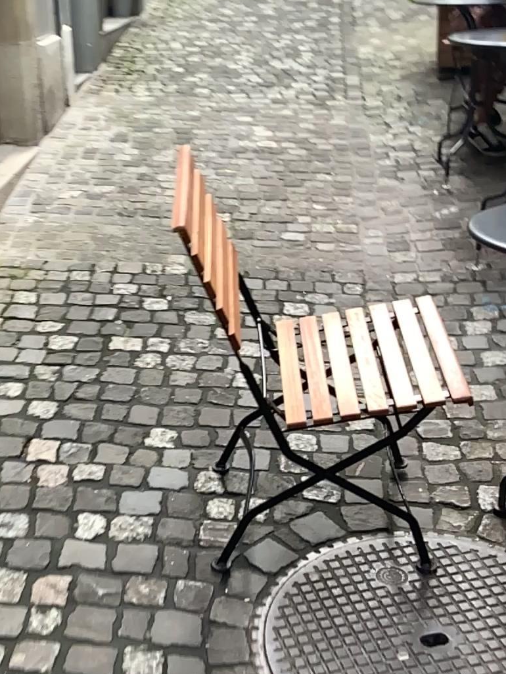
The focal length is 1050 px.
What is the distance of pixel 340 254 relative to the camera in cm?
399

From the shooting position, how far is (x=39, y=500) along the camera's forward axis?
2.50 metres

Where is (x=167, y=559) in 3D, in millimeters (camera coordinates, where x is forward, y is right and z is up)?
(2339, -192, -501)

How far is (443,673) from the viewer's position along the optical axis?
206 cm

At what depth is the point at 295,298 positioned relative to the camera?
3.67 metres

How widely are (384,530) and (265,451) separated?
1.29ft

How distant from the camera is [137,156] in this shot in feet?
16.0

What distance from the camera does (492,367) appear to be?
3.09 m

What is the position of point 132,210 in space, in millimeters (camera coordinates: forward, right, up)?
(4312, -496, 523)

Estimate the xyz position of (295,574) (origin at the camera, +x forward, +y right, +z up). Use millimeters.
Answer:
(2317, 93, -525)

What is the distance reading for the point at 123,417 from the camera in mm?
2853

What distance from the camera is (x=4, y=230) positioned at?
161 inches

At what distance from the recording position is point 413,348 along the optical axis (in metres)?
2.28
